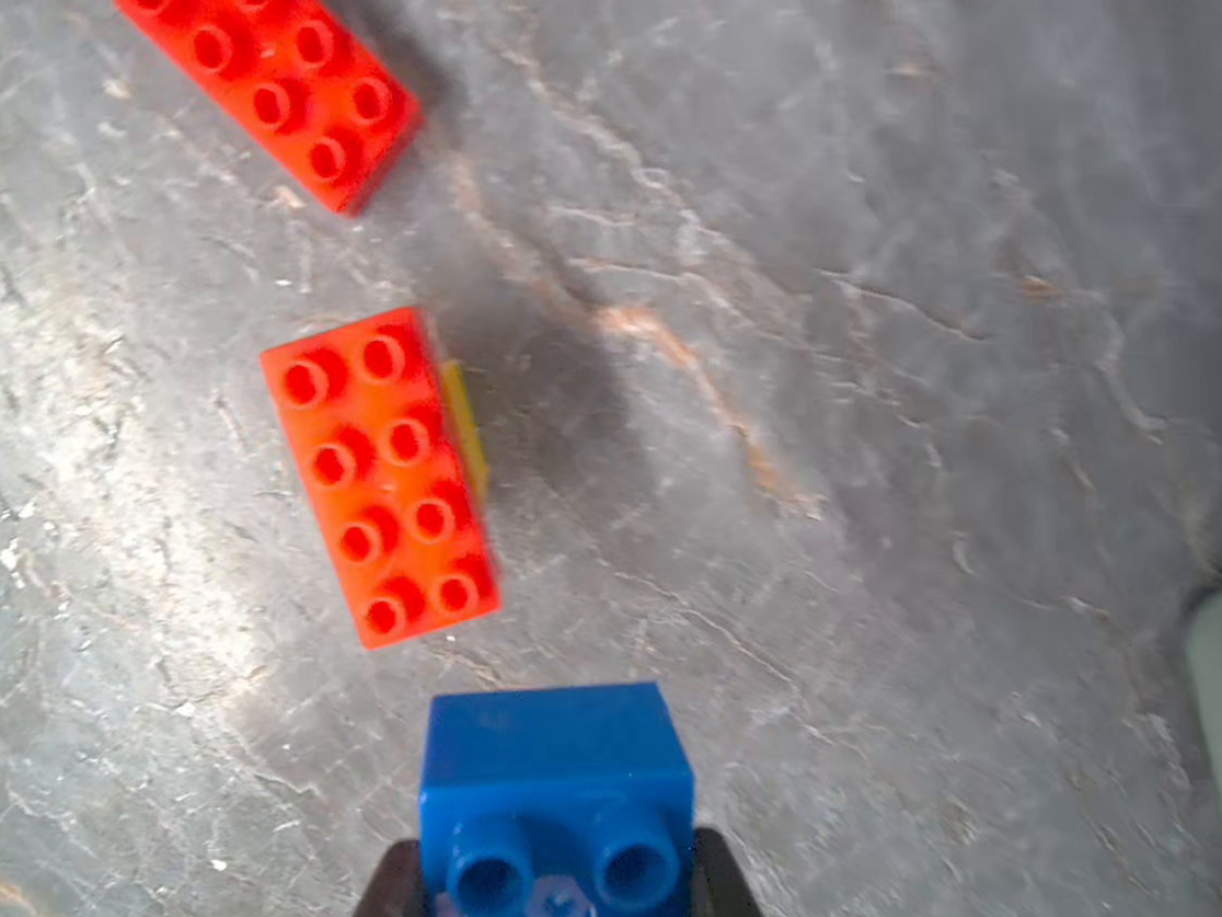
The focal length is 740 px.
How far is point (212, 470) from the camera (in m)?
0.21
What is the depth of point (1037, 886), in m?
0.26
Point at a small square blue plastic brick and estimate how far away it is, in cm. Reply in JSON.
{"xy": [555, 763], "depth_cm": 8.7}
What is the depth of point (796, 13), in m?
0.19
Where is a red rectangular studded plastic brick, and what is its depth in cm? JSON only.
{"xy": [382, 478], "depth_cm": 15.5}
